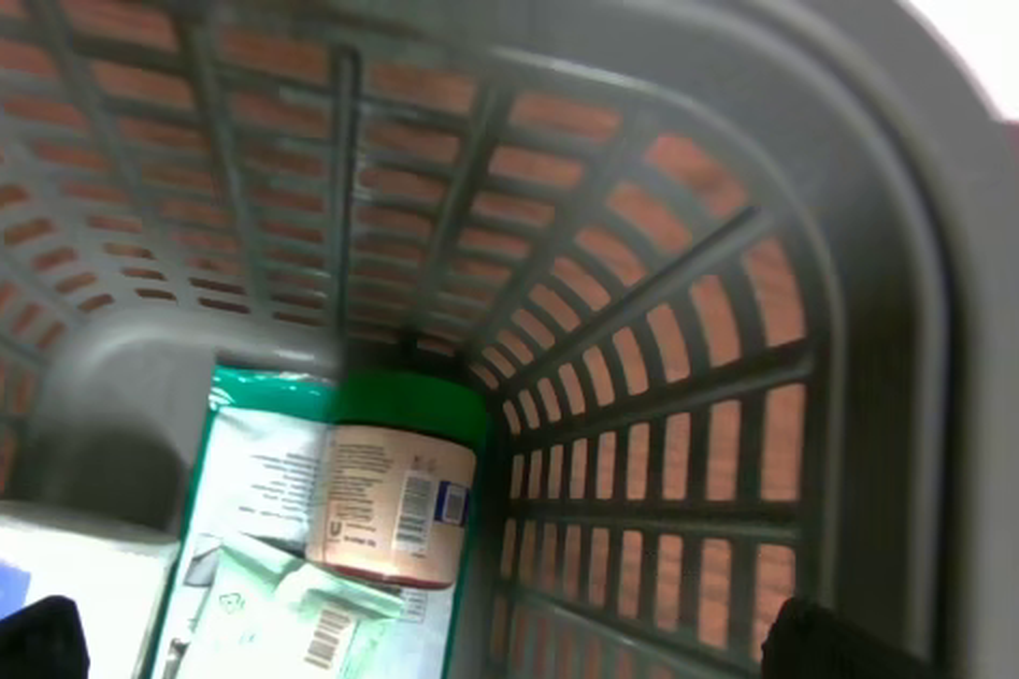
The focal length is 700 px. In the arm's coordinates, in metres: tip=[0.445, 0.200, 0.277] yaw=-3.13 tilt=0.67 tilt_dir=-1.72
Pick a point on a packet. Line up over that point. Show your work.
Packet: at (246, 624)
Where the gripper would land: (360, 568)
Gap right in the image ≈ -0.046 m
Gap up in the image ≈ -0.026 m
Image right, in the arm's axes = (cos(yaw), sin(yaw)) = (cos(-3.13), sin(-3.13)) = (-1.000, -0.012)
Image up, in the arm's axes = (-sin(yaw), cos(yaw)) = (0.012, -1.000)
Move = gap right * image right + gap up * image up = -0.046 * (-1.000, -0.012) + (-0.026) * (0.012, -1.000) = (0.046, 0.027) m
New position = tip + move = (0.445, 0.200) + (0.046, 0.027) = (0.491, 0.227) m
Distance to move = sqrt(0.046^2 + 0.027^2) = 0.053 m
Already lined up (within 0.02 m)? 0.053 >= 0.02, so no
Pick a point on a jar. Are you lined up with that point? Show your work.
Jar: at (400, 508)
Where the gripper would land: (360, 568)
Gap right in the image ≈ 0.015 m
Gap up in the image ≈ 0.023 m
Image right, in the arm's axes = (cos(yaw), sin(yaw)) = (cos(-3.13), sin(-3.13)) = (-1.000, -0.012)
Image up, in the arm's axes = (-sin(yaw), cos(yaw)) = (0.012, -1.000)
Move = gap right * image right + gap up * image up = 0.015 * (-1.000, -0.012) + 0.023 * (0.012, -1.000) = (-0.015, -0.023) m
New position = tip + move = (0.445, 0.200) + (-0.015, -0.023) = (0.430, 0.177) m
Distance to move = sqrt((-0.015)^2 + (-0.023)^2) = 0.027 m
Lined up (within 0.02 m)? 0.027 >= 0.02, so no
